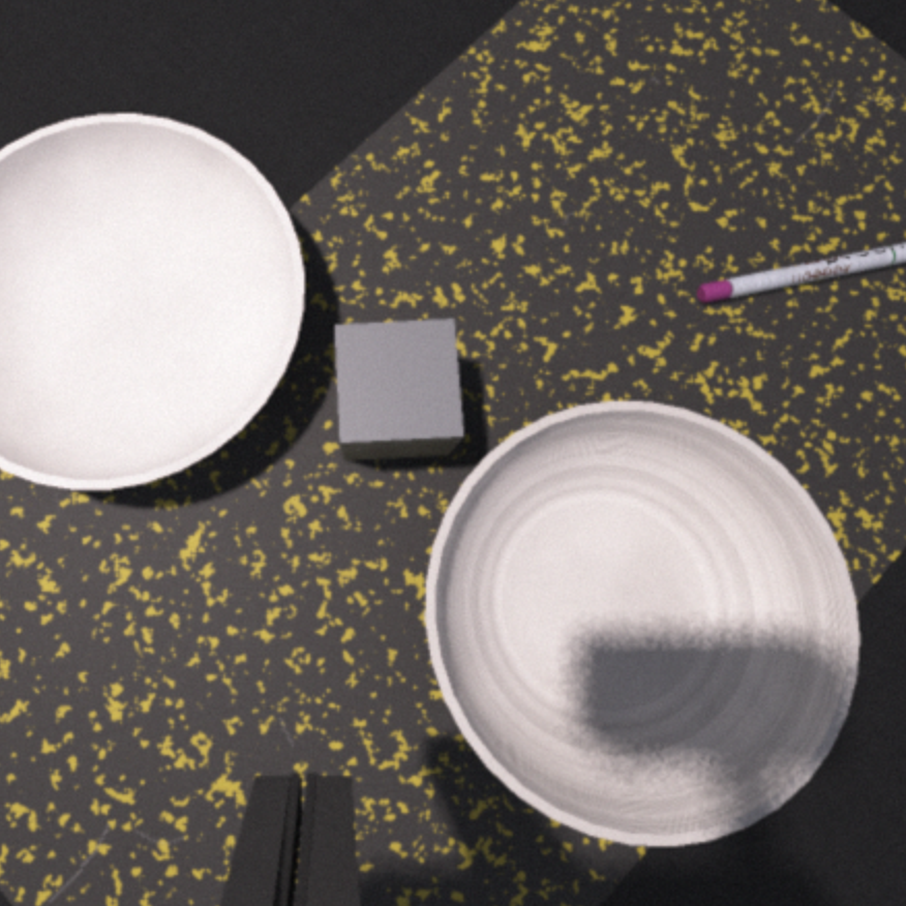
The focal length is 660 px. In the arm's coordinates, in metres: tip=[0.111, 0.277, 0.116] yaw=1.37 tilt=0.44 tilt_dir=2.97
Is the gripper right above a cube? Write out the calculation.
Cube: at (398, 389)
Spot straight below the gripper: (332, 684)
Error right in the picture ≈ 0.021 m
Error up in the picture ≈ 0.095 m
Picture right, in the arm's axes = (cos(yaw), sin(yaw)) = (cos(1.37), sin(1.37)) = (0.199, 0.980)
Picture up, in the arm's axes = (-sin(yaw), cos(yaw)) = (-0.980, 0.199)
Move = error right × picture right + error up × picture up = 0.021 × (0.199, 0.980) + 0.095 × (-0.980, 0.199) = (-0.089, 0.039) m
Goal = tip + move = (0.111, 0.277) + (-0.089, 0.039) = (0.022, 0.316) m
Length of the move = √((-0.089)² + 0.039²) = 0.097 m
Lined up (within 0.02 m)? 0.097 ≥ 0.02, so no
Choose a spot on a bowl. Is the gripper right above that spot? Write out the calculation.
Bowl: at (642, 623)
Spot straight below the gripper: (332, 684)
Error right in the picture ≈ 0.106 m
Error up in the picture ≈ 0.021 m
Picture right, in the arm's axes = (cos(yaw), sin(yaw)) = (cos(1.37), sin(1.37)) = (0.199, 0.980)
Picture up, in the arm's axes = (-sin(yaw), cos(yaw)) = (-0.980, 0.199)
Move = error right × picture right + error up × picture up = 0.106 × (0.199, 0.980) + 0.021 × (-0.980, 0.199) = (0.001, 0.108) m
Goal = tip + move = (0.111, 0.277) + (0.001, 0.108) = (0.112, 0.385) m
Length of the move = √(0.001² + 0.108²) = 0.108 m
Lined up (within 0.02 m)? 0.108 ≥ 0.02, so no
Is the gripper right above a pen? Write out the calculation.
Pen: at (828, 267)
Spot straight below the gripper: (332, 684)
Error right in the picture ≈ 0.184 m
Error up in the picture ≈ 0.149 m
Picture right, in the arm's axes = (cos(yaw), sin(yaw)) = (cos(1.37), sin(1.37)) = (0.199, 0.980)
Picture up, in the arm's axes = (-sin(yaw), cos(yaw)) = (-0.980, 0.199)
Move = error right × picture right + error up × picture up = 0.184 × (0.199, 0.980) + 0.149 × (-0.980, 0.199) = (-0.109, 0.210) m
Goal = tip + move = (0.111, 0.277) + (-0.109, 0.210) = (0.002, 0.487) m
Length of the move = √((-0.109)² + 0.210²) = 0.237 m
Lined up (within 0.02 m)? 0.237 ≥ 0.02, so no
